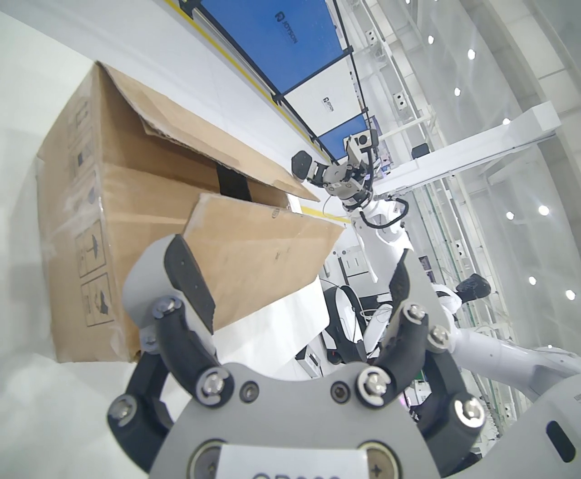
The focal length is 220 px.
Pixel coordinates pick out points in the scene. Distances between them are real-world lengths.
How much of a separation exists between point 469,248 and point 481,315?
1.81 m

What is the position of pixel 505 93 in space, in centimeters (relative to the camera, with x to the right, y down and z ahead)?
(426.8, -299.4, 398.6)

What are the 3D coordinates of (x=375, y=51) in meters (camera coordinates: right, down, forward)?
(1.815, -4.388, 4.820)

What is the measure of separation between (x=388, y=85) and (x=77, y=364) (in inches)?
269.32

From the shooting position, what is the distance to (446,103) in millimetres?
5291

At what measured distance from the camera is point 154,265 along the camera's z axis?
0.08m

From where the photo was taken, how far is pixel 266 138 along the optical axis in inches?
94.66

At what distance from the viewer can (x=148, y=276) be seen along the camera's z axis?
0.265 feet

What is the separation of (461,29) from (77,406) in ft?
23.75

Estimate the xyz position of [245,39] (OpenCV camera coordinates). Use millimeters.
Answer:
(-523, -2033, 2100)

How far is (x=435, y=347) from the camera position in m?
0.08

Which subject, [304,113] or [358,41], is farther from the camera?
[358,41]

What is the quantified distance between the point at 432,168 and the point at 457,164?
49.9 cm

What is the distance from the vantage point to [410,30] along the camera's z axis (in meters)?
5.13

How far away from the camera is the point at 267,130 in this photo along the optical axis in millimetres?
2500

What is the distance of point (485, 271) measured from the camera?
5.46 meters

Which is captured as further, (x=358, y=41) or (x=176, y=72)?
(x=358, y=41)

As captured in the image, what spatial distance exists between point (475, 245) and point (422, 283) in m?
7.18

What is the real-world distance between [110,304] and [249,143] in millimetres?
2172

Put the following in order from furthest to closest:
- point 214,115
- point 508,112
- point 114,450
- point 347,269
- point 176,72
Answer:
point 508,112, point 347,269, point 214,115, point 176,72, point 114,450

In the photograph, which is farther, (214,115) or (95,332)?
(214,115)

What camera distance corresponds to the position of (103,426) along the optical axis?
209 mm

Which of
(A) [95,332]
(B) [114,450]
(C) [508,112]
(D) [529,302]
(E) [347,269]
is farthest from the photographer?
(D) [529,302]
